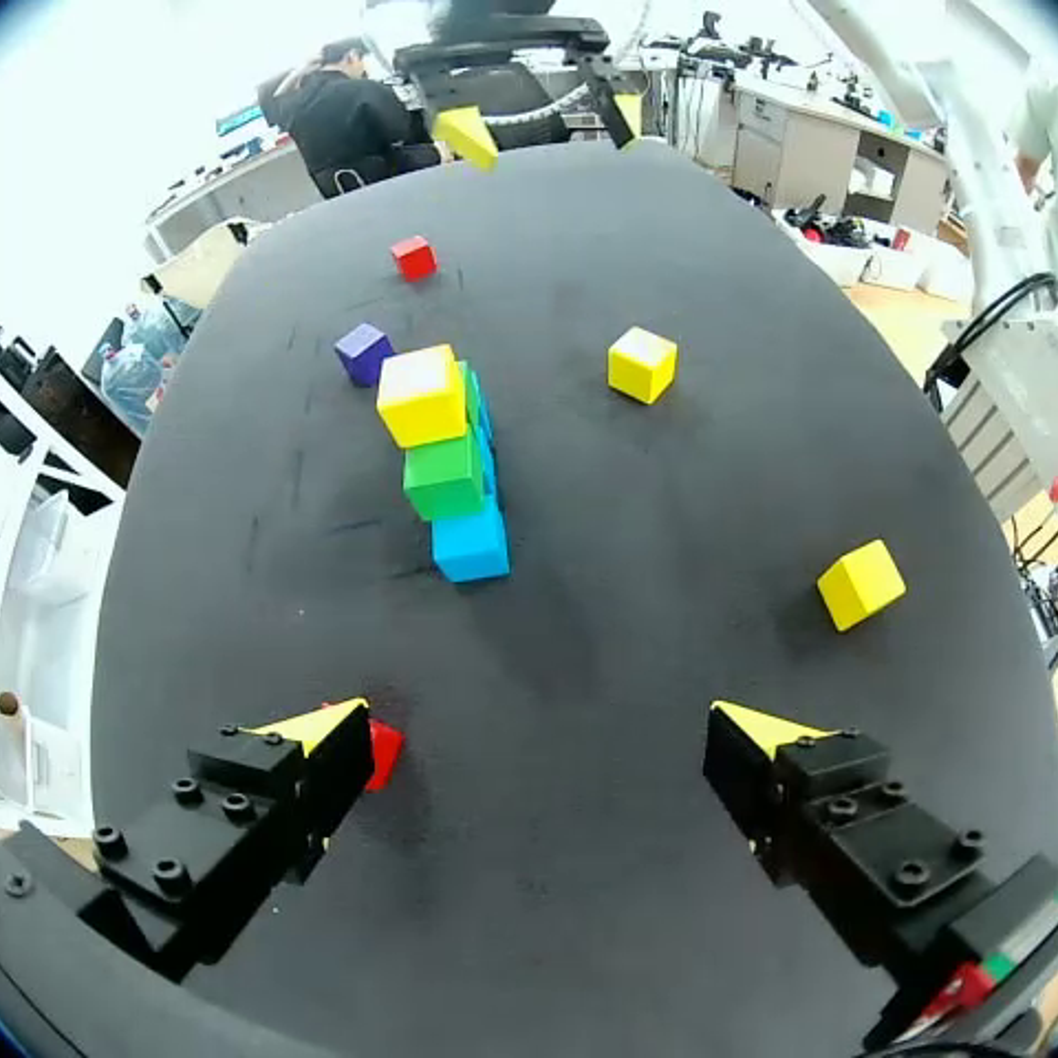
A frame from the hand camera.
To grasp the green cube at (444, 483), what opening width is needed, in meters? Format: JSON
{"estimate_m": 0.033}
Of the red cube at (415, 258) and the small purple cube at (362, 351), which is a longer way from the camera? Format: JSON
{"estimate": "red cube"}
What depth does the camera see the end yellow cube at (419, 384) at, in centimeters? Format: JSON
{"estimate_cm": 17.3}
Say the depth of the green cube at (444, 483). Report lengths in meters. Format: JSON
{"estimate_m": 0.189}
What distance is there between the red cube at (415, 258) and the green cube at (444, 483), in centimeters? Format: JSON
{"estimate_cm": 28.5}
